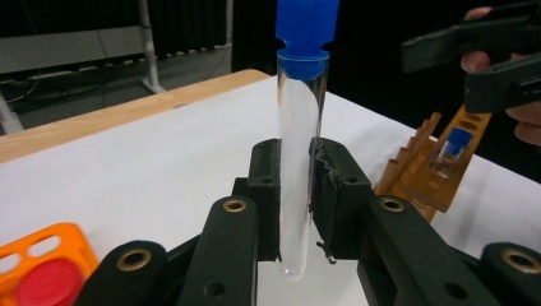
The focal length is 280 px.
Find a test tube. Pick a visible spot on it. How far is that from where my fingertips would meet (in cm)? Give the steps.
Where the fingertips would meet: at (294, 171), depth ≈ 11.4 cm
Test tube: at (458, 138), depth ≈ 23.1 cm
Forward = object depth - fingertip depth = 23.1 - 11.4 = 11.7 cm
Right of the fingertips ≈ 14.8 cm
Down from the fingertips ≈ -2.0 cm
Distance = sqrt(forward^2 + right^2 + down^2) = sqrt(11.7^2 + 14.8^2 + (-2.0)^2) = 19.0 cm
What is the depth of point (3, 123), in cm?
130.6
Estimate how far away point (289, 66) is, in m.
0.066
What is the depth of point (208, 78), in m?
2.028
